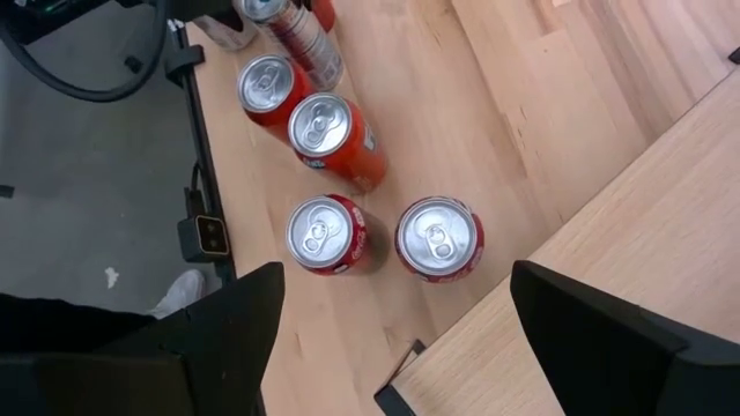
To be aimed dead at the silver can seen at (286, 21), I should move in my camera view up.
Centering the claw on the orange can seen at (335, 143) means moving it 3.5 centimeters left and 0.1 centimeters up.
Measured sideways from the fingers, the position of the red can seen at (441, 238) is 4.1 centimeters right.
Counting only the direction the gripper points, the silver can seen at (286, 21) is ahead of the jaw tips by 27.5 centimeters.
With respect to the gripper tips, the lateral displacement of the silver can seen at (286, 21) is 8.3 centimeters left.
